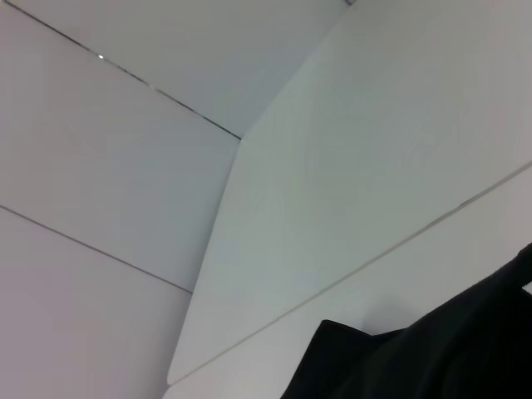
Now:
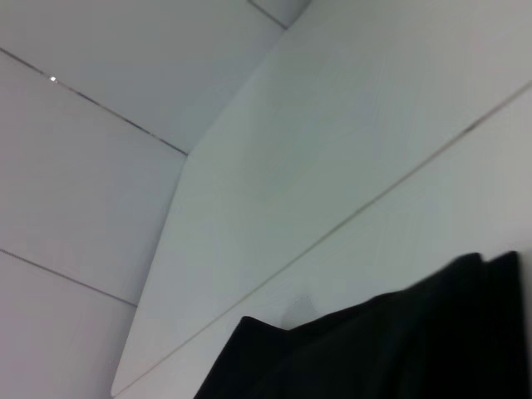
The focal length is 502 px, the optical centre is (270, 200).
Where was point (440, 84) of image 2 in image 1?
out of view
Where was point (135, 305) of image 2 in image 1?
[190, 292]
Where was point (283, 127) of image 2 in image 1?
[352, 110]
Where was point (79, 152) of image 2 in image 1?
[133, 135]
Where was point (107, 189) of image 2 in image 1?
[161, 174]
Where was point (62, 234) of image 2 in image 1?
[118, 219]
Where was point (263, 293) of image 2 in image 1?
[339, 291]
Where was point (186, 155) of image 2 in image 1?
[239, 139]
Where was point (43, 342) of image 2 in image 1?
[100, 327]
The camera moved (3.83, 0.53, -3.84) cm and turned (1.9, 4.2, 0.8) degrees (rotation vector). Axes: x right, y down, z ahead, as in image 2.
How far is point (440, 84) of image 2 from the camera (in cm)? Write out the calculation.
Match in image 1: out of view, so can't triangulate
Estimated depth ≈ 41.0 cm
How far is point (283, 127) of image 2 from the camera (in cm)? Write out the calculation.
Match in image 1: (352, 110)
Lens distortion: small
With the camera's turn undone = (352, 110) rotated by (-1.9, -4.2, -0.8) degrees = (313, 127)
Parallax in x = 313 − 283 = 30 px
Pixels from centre = 313 − 270 = 43 px
Depth = (focal length × move right − pixels from centre × move ahead) ÷ parallax = (502 × 3.83 − 43 × (-3.84)) ÷ 30 = (1922.66 − (-165.12)) ÷ 30 = 2087.78 ÷ 30 = 69.6 cm
